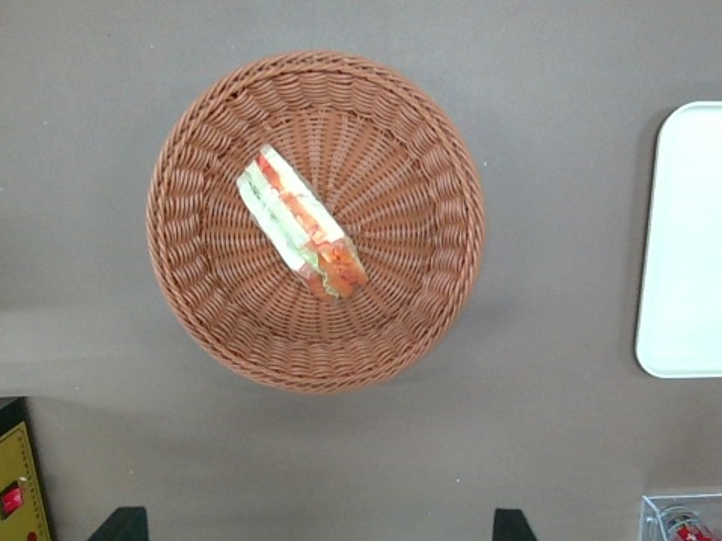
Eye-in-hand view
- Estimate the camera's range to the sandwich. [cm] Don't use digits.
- forty-four centimetres
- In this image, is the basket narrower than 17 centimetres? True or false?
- false
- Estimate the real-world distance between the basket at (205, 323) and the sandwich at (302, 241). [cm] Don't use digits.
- fourteen centimetres
